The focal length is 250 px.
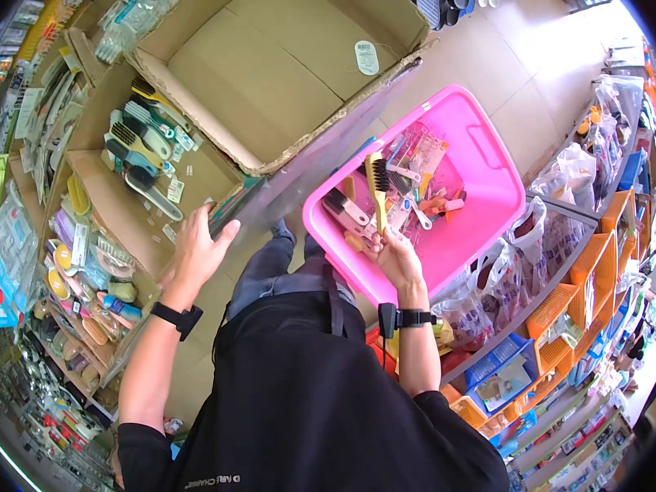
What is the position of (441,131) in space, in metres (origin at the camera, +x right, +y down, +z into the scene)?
(0.370, -0.365, 0.693)

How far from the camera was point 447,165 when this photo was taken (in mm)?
780

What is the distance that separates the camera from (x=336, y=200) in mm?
775

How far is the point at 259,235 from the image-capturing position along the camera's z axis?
1.10 metres

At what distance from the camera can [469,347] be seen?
1203 millimetres

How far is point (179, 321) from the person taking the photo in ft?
1.03

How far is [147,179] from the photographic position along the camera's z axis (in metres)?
0.46

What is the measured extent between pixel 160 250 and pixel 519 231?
4.723 ft

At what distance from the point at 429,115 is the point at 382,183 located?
0.47 m

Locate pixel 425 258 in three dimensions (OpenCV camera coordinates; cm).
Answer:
(30.4, 3.9, 74.5)

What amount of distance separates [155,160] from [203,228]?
0.28 meters

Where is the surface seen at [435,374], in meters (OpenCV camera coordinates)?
(0.200, 0.236, 0.389)

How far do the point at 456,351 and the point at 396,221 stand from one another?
3.149 ft

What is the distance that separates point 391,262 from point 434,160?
44.2 cm

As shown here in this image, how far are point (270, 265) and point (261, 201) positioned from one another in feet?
0.90

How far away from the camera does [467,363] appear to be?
73.9 cm

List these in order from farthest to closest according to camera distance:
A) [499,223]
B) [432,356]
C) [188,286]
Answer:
[499,223]
[432,356]
[188,286]

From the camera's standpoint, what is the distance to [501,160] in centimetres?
52.6

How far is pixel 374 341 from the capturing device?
3.808 ft

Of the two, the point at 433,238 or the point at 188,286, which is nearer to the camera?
the point at 188,286

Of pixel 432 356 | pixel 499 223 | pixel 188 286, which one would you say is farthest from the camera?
pixel 499 223

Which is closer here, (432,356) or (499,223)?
(432,356)
